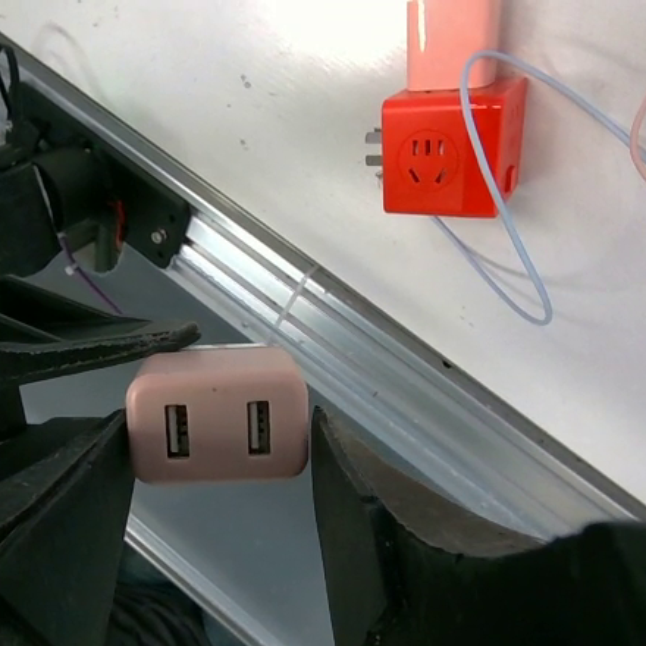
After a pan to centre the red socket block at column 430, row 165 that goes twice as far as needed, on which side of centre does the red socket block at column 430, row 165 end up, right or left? Left
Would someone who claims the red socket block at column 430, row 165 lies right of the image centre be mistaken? No
